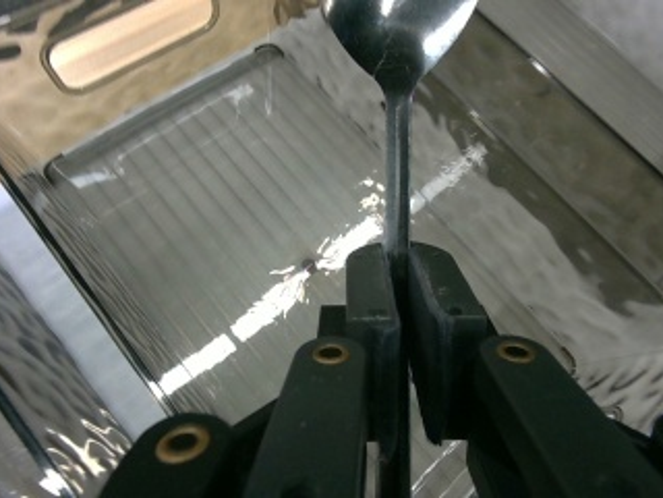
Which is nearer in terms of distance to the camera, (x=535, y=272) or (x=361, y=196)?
(x=535, y=272)

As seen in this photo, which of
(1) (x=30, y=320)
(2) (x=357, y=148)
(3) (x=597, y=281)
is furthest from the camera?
(2) (x=357, y=148)

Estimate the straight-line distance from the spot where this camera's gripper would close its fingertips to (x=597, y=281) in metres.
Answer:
0.109

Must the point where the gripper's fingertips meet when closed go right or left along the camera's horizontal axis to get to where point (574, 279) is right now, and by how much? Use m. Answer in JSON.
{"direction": "right", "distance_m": 0.087}

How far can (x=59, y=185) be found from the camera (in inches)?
9.23

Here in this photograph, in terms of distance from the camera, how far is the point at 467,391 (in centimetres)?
7.4

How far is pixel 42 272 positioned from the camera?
0.716ft

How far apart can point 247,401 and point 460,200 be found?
0.453 ft

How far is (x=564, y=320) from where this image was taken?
0.208 meters

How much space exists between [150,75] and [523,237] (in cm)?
20.5

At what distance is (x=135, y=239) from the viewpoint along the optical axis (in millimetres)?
228

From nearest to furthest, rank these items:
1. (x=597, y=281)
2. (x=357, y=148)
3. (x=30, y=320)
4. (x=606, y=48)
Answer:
(x=597, y=281) → (x=30, y=320) → (x=357, y=148) → (x=606, y=48)

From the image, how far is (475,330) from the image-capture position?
72 millimetres

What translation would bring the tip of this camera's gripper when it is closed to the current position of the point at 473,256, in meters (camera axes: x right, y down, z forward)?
(0.059, -0.004, 0.123)

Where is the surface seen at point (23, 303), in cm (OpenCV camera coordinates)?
(-13.6, 2.4, 20.6)

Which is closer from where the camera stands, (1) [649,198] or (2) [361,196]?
(1) [649,198]

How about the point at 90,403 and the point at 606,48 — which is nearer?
the point at 90,403

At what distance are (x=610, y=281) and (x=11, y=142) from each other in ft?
0.860

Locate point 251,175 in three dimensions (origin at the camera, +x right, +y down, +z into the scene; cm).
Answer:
(-4.2, -4.0, 24.5)

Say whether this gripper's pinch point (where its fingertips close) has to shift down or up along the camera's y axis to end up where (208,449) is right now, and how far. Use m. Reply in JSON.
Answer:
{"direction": "down", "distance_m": 0.017}

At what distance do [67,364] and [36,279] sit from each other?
0.048 metres

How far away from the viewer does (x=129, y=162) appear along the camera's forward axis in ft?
0.796

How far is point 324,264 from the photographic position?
23.0 cm

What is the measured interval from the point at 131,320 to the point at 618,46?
344mm

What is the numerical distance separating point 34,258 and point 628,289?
260 mm

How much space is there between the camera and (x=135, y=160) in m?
0.243

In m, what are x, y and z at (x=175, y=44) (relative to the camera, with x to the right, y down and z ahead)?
(-0.080, -0.105, 0.237)
